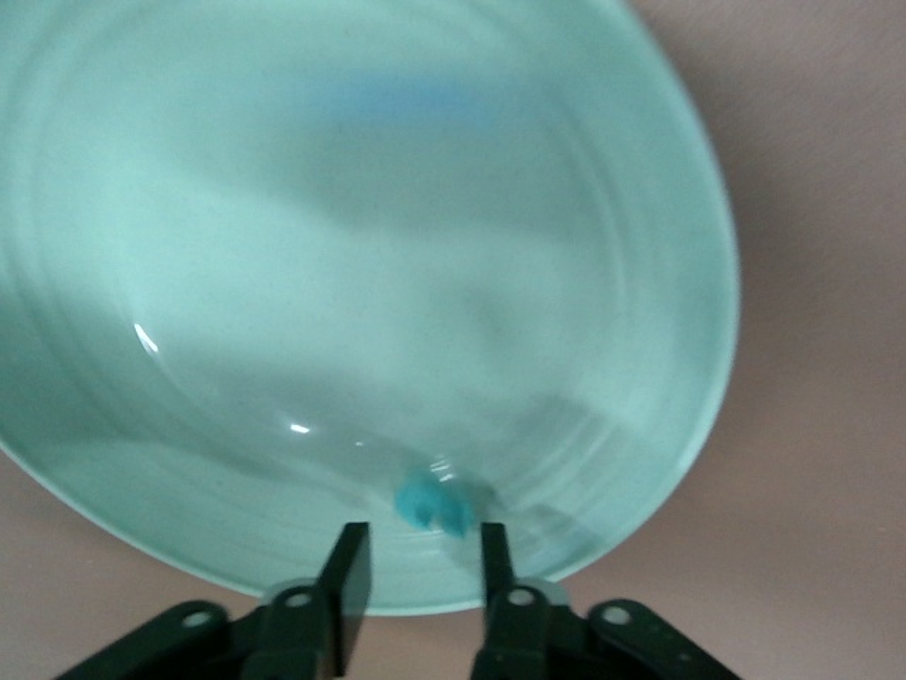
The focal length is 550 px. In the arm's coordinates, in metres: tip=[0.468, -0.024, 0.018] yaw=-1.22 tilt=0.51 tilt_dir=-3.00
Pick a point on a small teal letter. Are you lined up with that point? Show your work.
Small teal letter: pixel (432, 503)
Spot straight below the gripper: (428, 524)
Error right in the picture: about 0.002 m
Error up in the picture: about 0.008 m
Picture right, in the arm's axes = (cos(yaw), sin(yaw)) = (cos(-1.22), sin(-1.22)) = (0.344, -0.939)
Picture up, in the arm's axes = (-sin(yaw), cos(yaw)) = (0.939, 0.344)
Move = error right * picture right + error up * picture up = 0.002 * (0.344, -0.939) + 0.008 * (0.939, 0.344) = (0.008, 0.001) m
Target = tip + move = (0.468, -0.024) + (0.008, 0.001) = (0.476, -0.023) m
Length of the move = sqrt(0.008^2 + 0.001^2) = 0.008 m
Lined up (within 0.02 m)? 0.008 < 0.02, so yes
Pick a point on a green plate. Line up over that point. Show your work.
Green plate: pixel (354, 255)
Spot straight below the gripper: (428, 524)
Error right in the picture: about -0.017 m
Error up in the picture: about 0.085 m
Picture right, in the arm's axes = (cos(yaw), sin(yaw)) = (cos(-1.22), sin(-1.22)) = (0.344, -0.939)
Picture up, in the arm's axes = (-sin(yaw), cos(yaw)) = (0.939, 0.344)
Move = error right * picture right + error up * picture up = -0.017 * (0.344, -0.939) + 0.085 * (0.939, 0.344) = (0.074, 0.045) m
Target = tip + move = (0.468, -0.024) + (0.074, 0.045) = (0.542, 0.021) m
Length of the move = sqrt(0.074^2 + 0.045^2) = 0.087 m
Lined up before moving (within 0.02 m)? 0.087 >= 0.02, so no
